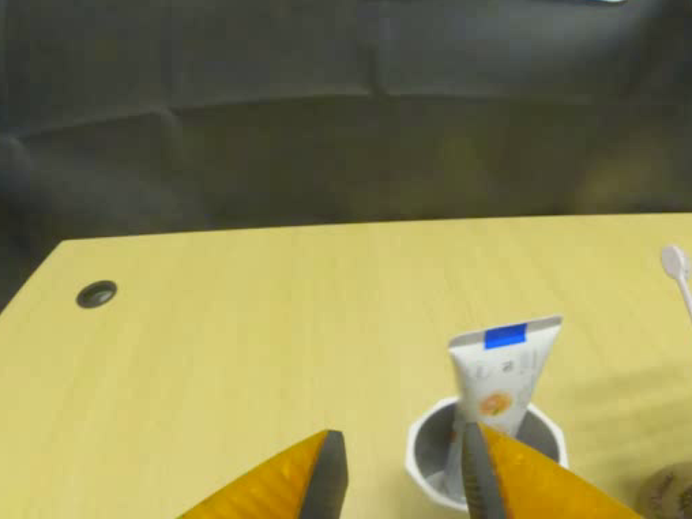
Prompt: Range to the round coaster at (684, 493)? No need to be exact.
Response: Roughly 20 centimeters from the viewpoint.

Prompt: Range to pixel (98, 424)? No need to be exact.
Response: Roughly 29 centimeters from the viewpoint.

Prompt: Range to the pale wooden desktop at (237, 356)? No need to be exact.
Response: Roughly 37 centimeters from the viewpoint.

